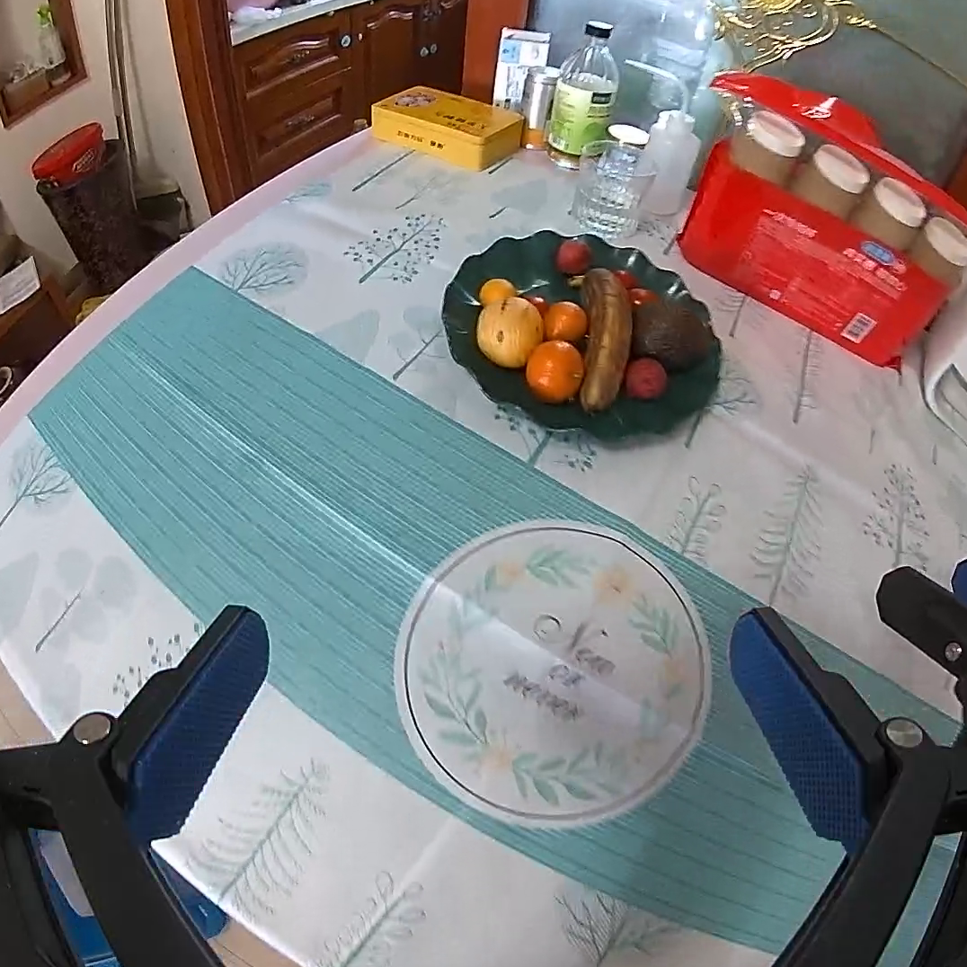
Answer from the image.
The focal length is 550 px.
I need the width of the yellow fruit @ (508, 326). 5.0 centimetres
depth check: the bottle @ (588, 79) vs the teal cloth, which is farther the bottle
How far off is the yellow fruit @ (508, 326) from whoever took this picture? 40.5 centimetres
